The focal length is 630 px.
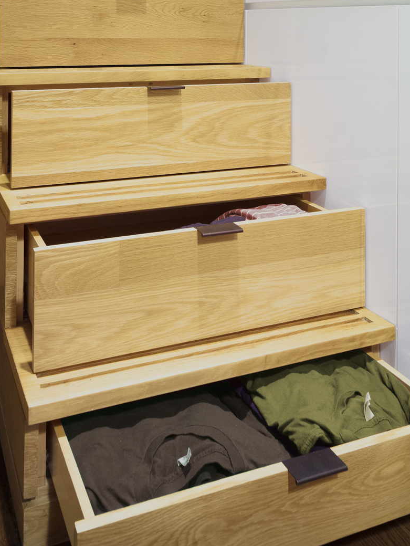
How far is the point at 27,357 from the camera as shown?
105 cm

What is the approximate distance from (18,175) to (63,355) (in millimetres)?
370

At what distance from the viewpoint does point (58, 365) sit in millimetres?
1009

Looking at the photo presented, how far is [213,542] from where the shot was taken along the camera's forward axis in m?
0.79

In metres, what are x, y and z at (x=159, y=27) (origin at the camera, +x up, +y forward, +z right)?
(0.56, 1.46, -0.10)

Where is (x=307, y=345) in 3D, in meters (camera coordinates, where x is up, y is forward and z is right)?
(-0.13, 1.11, 0.18)

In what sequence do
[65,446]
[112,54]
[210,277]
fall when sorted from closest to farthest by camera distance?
[65,446]
[210,277]
[112,54]

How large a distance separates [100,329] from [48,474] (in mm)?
253

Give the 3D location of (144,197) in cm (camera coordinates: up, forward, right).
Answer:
(14, 116, -11)

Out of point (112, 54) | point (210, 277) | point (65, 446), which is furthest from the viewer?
point (112, 54)

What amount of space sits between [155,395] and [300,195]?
603mm

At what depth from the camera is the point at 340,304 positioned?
122 cm

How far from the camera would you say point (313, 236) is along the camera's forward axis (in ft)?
3.80

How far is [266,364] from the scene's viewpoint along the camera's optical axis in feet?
3.55

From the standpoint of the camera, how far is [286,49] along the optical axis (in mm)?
1420

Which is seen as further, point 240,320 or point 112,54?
point 112,54

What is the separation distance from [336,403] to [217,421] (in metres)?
0.20

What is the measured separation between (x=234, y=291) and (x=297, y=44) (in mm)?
612

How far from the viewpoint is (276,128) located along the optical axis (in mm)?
1390

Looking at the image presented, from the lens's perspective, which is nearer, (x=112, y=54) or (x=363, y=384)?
(x=363, y=384)

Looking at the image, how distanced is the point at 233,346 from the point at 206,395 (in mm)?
100

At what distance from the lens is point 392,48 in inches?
43.7

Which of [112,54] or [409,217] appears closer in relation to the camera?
[409,217]
